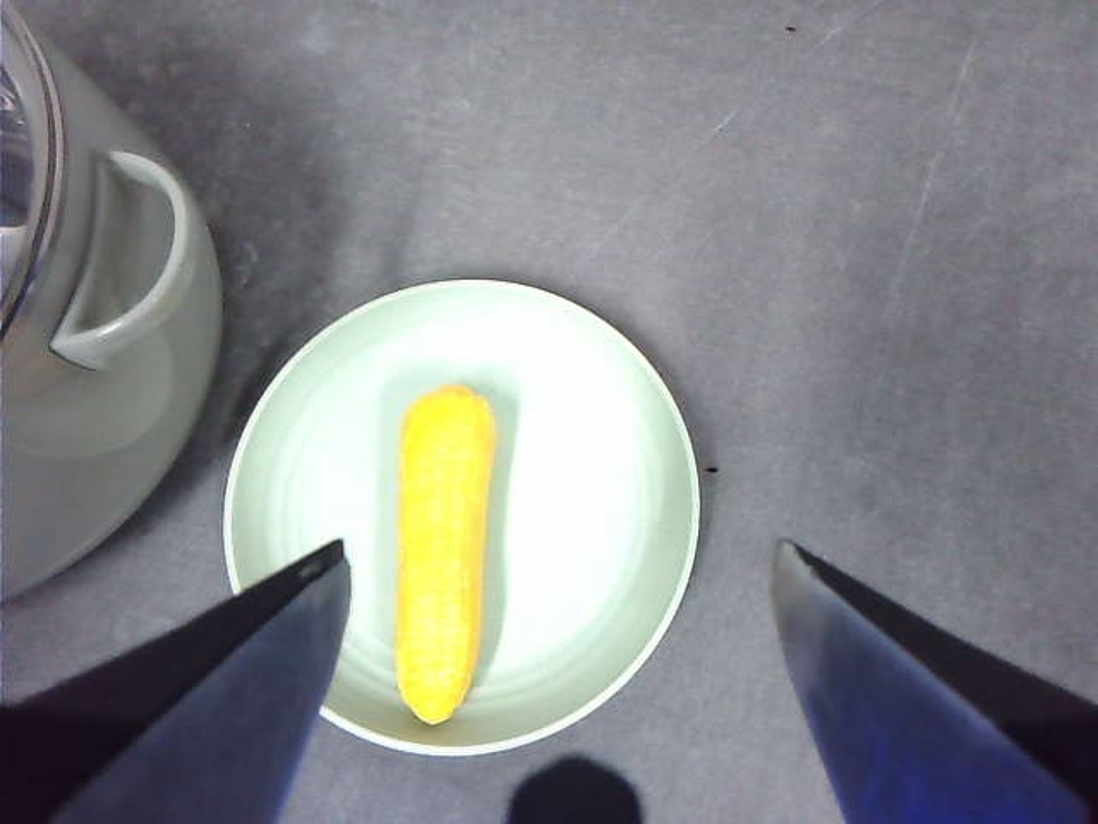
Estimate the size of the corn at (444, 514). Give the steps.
Real size ≈ 13.4 cm
Opposite edges: (433, 723), (451, 387)
Size in the image = √((451 - 433)² + (723 - 387)²) = 336 px
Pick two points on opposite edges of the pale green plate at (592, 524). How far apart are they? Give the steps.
Real size ≈ 19.9 cm
Opposite edges: (332, 324), (604, 701)
Size in the image = √((604 - 332)² + (701 - 324)²) = 465 px
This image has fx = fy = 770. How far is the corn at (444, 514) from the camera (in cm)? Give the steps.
Depth = focal length × real size / size in the image = 770 × 13.4 / 336 = 30.7 cm
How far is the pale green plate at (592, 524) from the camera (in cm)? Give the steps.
Depth = focal length × real size / size in the image = 770 × 19.9 / 465 = 33.0 cm
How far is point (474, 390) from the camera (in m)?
0.36
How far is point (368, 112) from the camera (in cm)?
40.8
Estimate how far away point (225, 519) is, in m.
0.33
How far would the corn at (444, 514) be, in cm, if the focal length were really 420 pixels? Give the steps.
Depth = focal length × real size / size in the image = 420 × 13.4 / 336 = 16.8 cm
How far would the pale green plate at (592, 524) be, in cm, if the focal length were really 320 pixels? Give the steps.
Depth = focal length × real size / size in the image = 320 × 19.9 / 465 = 13.7 cm
